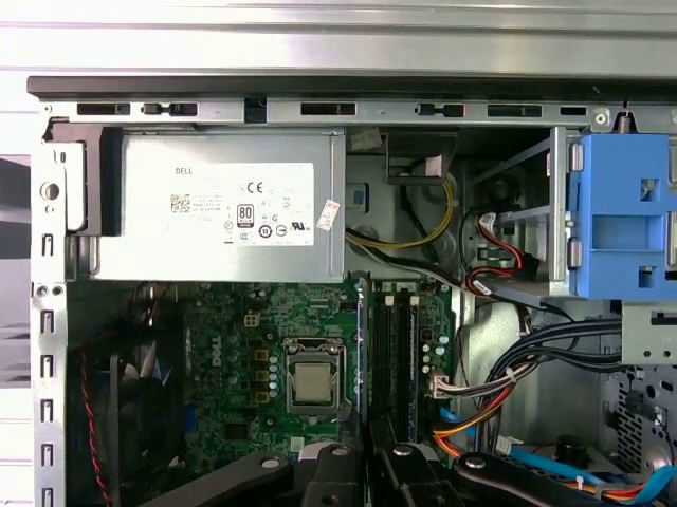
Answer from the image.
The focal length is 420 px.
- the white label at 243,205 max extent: 94 millimetres
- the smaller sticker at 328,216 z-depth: 217 millimetres
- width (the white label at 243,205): 41 millimetres
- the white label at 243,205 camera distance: 217 millimetres
